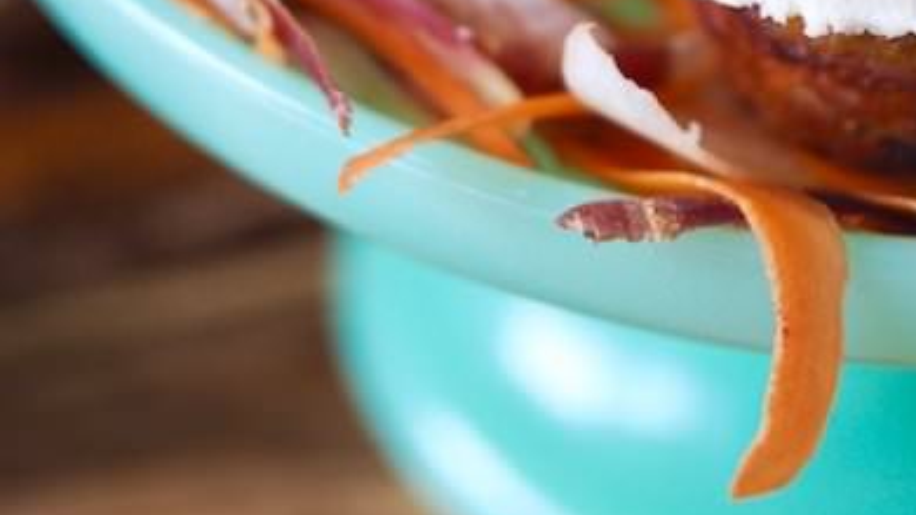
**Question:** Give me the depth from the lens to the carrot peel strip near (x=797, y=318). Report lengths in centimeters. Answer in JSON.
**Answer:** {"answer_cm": 25.6}

